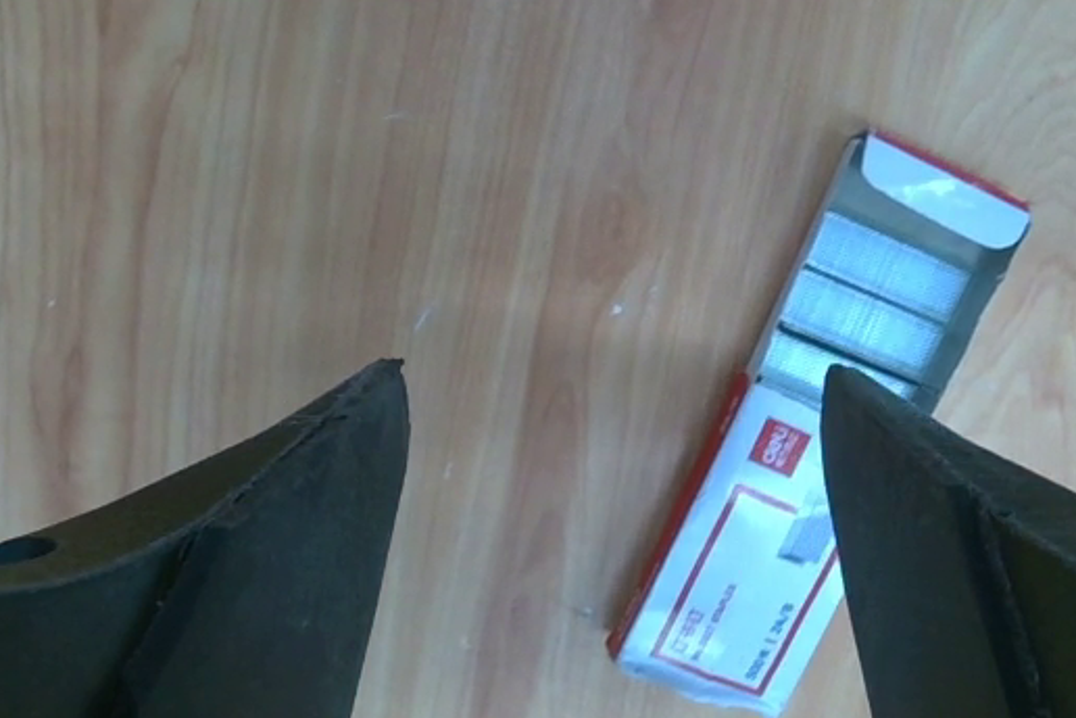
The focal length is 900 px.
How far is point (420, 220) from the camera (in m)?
0.183
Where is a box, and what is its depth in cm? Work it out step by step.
Pixel: (914, 236)
Endpoints: (686, 695), (948, 166)
Apparent size = sqrt((948 - 686)^2 + (695 - 166)^2) = 590 px
Actual size: about 12.2 cm
Distance from the camera = focal length * actual size / apparent size = 900 * 12.2 / 590 = 18.6 cm
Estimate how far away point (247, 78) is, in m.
0.176
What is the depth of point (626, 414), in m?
0.192
